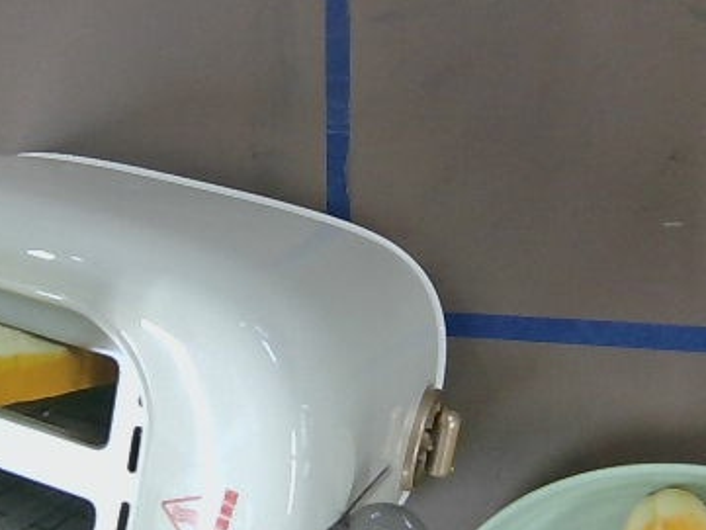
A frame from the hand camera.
Tell me the distance from the camera to pixel (699, 321).
A) 0.345m B) 0.238m
A)
how much deeper in the frame is pixel (315, 63) than pixel (304, 315)
A) 0.063m B) 0.625m C) 0.135m D) 0.290m
C)
Does pixel (650, 405) fall at a range of less than 0.48m from the camera?
A) No B) Yes
B)
Check whether pixel (503, 47) lies at a greater depth than pixel (165, 511).
A) No B) Yes
B)
Checking: how far is pixel (626, 476) from my camera right now?
A) 0.338m B) 0.228m
A)
Next, the distance between pixel (304, 315) and pixel (699, 321).
A) 0.177m B) 0.121m
A)
I'd like to know the distance between pixel (650, 405) and pixel (503, 47).
A) 0.146m B) 0.072m C) 0.294m
A)
How long would a straight line from pixel (315, 63) to pixel (626, 476) be?
A) 1.283m B) 0.688m C) 0.198m D) 0.369m
C)
